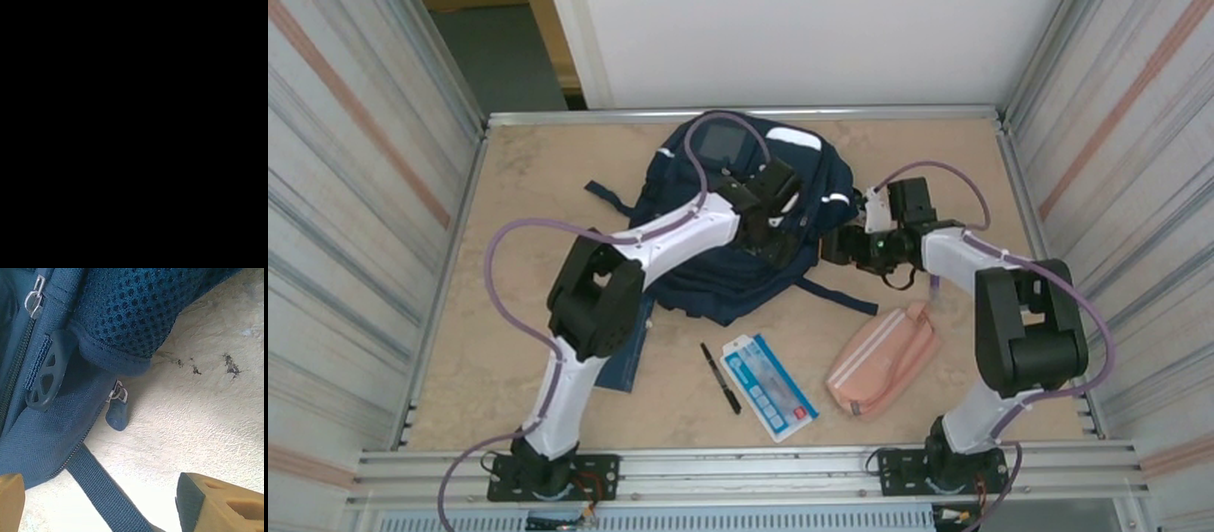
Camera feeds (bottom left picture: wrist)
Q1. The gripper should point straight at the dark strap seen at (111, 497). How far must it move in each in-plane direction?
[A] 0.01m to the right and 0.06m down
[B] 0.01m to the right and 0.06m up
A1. A

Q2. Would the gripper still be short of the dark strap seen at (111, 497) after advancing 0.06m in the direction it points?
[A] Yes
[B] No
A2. B

